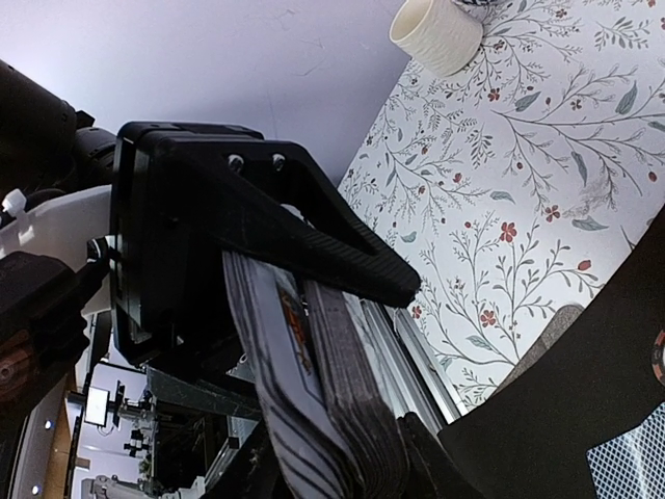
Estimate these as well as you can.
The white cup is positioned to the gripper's right.
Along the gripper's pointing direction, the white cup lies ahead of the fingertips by 14.3in.
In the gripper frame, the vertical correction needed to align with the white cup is 6.6in up.
